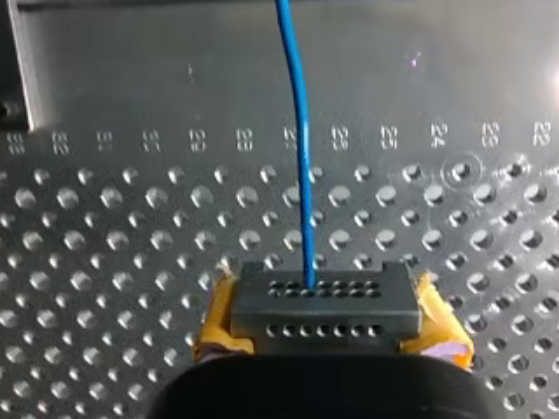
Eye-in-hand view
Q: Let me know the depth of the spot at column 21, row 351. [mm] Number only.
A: 270
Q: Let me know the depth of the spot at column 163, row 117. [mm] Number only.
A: 225
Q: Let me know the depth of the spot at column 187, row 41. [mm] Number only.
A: 215
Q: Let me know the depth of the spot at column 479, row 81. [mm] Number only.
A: 203
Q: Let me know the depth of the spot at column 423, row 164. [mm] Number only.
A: 215
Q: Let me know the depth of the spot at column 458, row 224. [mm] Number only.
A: 219
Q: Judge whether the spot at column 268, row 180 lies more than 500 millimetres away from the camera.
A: no
